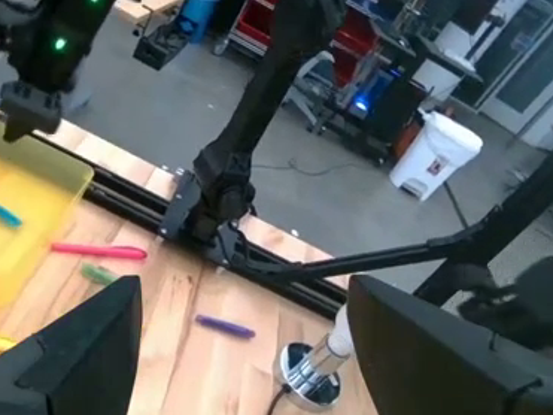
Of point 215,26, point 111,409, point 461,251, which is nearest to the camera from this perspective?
point 111,409

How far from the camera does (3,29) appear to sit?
16.10 inches

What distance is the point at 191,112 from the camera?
3.236m

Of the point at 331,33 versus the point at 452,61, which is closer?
the point at 331,33

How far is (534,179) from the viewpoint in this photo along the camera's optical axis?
2.227 feet

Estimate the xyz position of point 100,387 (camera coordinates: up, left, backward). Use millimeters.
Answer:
(-28, 27, -71)

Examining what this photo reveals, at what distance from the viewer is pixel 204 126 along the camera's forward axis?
3171mm

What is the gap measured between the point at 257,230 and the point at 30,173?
40.8 cm

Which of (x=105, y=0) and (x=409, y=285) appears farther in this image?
(x=409, y=285)

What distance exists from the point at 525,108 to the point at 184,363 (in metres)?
5.950

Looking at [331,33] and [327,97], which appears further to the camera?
[327,97]

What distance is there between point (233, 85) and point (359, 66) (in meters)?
1.088

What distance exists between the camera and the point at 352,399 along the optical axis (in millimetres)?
711

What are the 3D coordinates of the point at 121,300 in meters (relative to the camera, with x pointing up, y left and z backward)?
(-0.017, 0.029, -0.086)

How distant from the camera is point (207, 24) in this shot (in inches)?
172.59

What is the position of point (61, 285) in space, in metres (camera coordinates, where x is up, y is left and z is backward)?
(-0.099, 0.271, -0.574)

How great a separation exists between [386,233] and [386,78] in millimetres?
1520

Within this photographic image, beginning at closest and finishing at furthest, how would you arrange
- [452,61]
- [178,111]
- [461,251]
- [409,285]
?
[461,251]
[409,285]
[178,111]
[452,61]

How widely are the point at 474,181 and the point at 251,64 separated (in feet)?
8.238

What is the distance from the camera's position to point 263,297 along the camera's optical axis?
0.775 metres

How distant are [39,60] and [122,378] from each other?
1.411 feet

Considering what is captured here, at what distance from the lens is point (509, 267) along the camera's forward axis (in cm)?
385.1

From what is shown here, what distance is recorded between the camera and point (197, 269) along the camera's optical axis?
74.0cm
